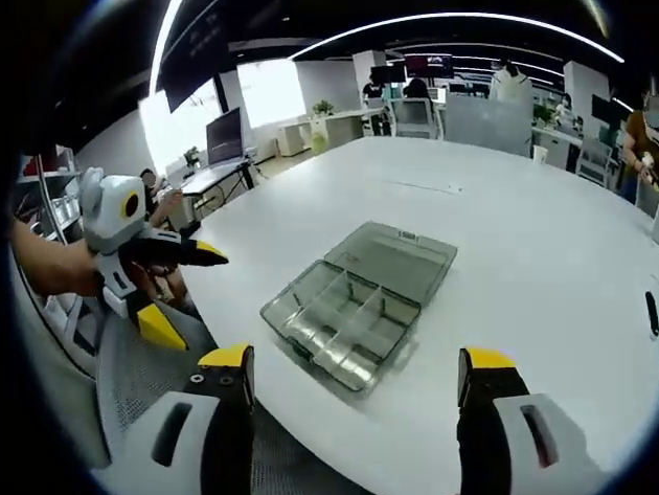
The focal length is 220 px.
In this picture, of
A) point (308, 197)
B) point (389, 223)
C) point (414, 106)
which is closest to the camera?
point (389, 223)

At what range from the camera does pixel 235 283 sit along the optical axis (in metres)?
0.394

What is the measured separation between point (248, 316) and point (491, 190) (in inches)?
24.68

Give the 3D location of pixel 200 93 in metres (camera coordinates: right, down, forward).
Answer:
(-2.552, -2.925, 2.914)

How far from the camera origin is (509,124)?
71.3 cm

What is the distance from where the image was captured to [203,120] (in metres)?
3.186

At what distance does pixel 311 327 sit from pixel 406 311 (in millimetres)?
116

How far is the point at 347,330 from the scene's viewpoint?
21.7cm

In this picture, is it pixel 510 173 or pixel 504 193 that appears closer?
pixel 504 193

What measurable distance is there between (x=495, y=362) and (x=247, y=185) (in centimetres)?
115.6

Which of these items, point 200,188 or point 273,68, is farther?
point 273,68

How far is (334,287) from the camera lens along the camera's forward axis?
26.9 centimetres

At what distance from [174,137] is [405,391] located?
462.9cm

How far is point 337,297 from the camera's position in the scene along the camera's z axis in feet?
0.927

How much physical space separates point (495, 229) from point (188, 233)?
0.857 meters

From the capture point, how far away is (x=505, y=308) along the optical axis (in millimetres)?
218

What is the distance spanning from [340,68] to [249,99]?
2768 millimetres

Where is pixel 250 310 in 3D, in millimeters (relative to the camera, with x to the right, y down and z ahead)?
(-129, 100, 331)

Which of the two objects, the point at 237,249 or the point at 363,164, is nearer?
the point at 237,249

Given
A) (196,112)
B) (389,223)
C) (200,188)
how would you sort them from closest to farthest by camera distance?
(389,223)
(200,188)
(196,112)

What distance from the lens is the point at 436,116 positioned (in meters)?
1.655

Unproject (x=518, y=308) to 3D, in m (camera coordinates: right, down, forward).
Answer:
(0.254, 0.083, 0.209)

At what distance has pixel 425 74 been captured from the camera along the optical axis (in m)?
2.002
